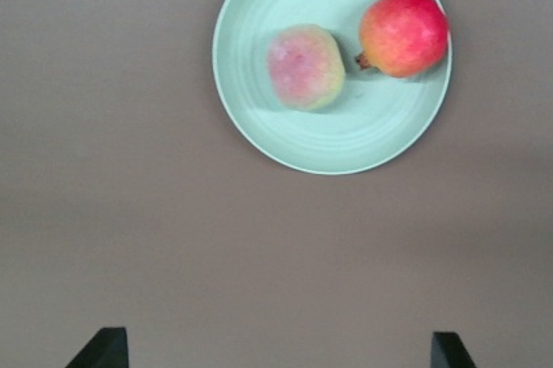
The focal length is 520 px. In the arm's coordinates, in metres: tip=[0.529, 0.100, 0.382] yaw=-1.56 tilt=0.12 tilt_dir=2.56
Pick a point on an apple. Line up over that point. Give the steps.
Apple: at (405, 32)
Where the gripper would land: (328, 135)
Offset right in the image ~ 0.068 m
Offset up in the image ~ 0.099 m
Image right, in the arm's axes = (cos(yaw), sin(yaw)) = (cos(-1.56), sin(-1.56)) = (0.011, -1.000)
Image up, in the arm's axes = (-sin(yaw), cos(yaw)) = (1.000, 0.011)
Move = offset right * image right + offset up * image up = 0.068 * (0.011, -1.000) + 0.099 * (1.000, 0.011) = (0.100, -0.067) m
New position = tip + move = (0.529, 0.100) + (0.100, -0.067) = (0.629, 0.033) m
Length of the move = sqrt(0.100**2 + (-0.067)**2) = 0.120 m
Lined up before the move (within 0.02 m)? 0.120 >= 0.02, so no
